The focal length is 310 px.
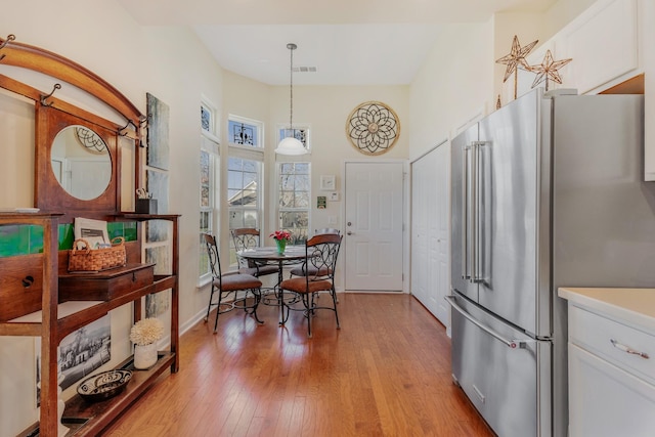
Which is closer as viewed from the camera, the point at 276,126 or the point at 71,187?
the point at 71,187

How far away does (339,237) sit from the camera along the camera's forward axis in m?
3.33

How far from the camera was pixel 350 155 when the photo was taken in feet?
15.9

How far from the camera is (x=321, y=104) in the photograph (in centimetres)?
484

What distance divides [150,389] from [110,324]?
1.74ft

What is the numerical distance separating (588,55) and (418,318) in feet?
9.44

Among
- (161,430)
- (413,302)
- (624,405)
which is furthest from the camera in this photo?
(413,302)

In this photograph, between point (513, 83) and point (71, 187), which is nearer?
point (71, 187)

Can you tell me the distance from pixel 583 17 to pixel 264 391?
9.46 ft

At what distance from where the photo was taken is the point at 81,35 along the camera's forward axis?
187 cm

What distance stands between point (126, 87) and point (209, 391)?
227 centimetres

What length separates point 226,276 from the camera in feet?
11.5

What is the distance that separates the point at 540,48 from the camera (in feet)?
6.33

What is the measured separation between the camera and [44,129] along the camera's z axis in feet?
5.16

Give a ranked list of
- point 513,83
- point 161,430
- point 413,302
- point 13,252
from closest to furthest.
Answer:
1. point 13,252
2. point 161,430
3. point 513,83
4. point 413,302

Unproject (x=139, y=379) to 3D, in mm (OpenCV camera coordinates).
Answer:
(-1222, 1045, 2016)

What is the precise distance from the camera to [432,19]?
234 cm

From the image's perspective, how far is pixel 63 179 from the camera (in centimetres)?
171

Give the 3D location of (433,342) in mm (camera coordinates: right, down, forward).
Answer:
(1008, 1178, 2947)

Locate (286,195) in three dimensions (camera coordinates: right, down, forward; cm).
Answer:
(-66, -36, 492)

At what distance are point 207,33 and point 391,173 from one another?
3.02m

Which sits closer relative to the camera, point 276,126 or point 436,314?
point 436,314

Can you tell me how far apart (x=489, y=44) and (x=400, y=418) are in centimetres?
268
